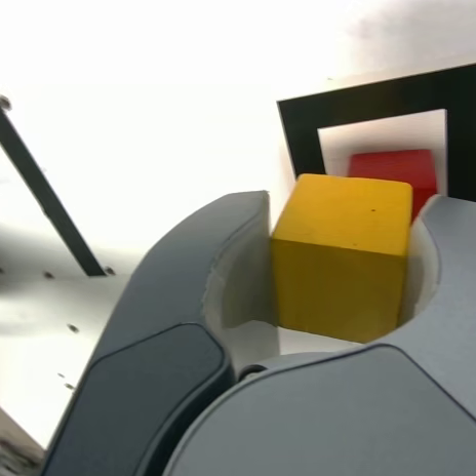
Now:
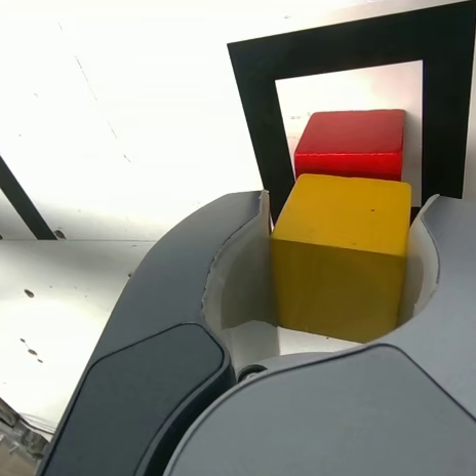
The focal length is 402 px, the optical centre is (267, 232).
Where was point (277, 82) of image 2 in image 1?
[319, 130]
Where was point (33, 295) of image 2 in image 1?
[78, 331]
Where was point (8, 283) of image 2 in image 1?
[53, 320]
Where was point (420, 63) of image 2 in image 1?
[442, 111]
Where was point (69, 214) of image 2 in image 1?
[121, 253]
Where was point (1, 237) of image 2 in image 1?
[52, 277]
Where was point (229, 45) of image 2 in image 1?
[278, 102]
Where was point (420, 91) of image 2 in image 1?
[443, 134]
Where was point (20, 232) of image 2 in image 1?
[71, 271]
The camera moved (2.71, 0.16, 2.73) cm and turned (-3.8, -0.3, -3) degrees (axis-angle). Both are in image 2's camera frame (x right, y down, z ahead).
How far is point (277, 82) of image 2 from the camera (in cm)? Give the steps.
Same point in image 1: (319, 130)
Lens distortion: small
Without the rotation = (319, 130) rotated by (3.8, 0.3, 3) degrees = (328, 104)
Shift in x = 328 - 277 = 51 px
Pixels from centre = 328 - 267 = 61 px
Depth = (focal length · move right - pixels from centre · move ahead) / shift = (402 · 2.71 - 61 · 2.73) / 51 = (1089.42 - 166.53) / 51 = 922.89 / 51 = 18.1 cm
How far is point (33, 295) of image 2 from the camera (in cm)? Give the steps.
Same point in image 1: (78, 331)
Lens distortion: small
Without the rotation = (78, 331) rotated by (3.8, 0.3, 3) degrees = (79, 293)
Shift in x = 79 - 33 = 46 px
Pixels from centre = 79 - 267 = -188 px
Depth = (focal length · move right - pixels from centre · move ahead) / shift = (402 · 2.71 - (-188) · 2.73) / 46 = (1089.42 - (-513.24)) / 46 = 1602.66 / 46 = 34.8 cm
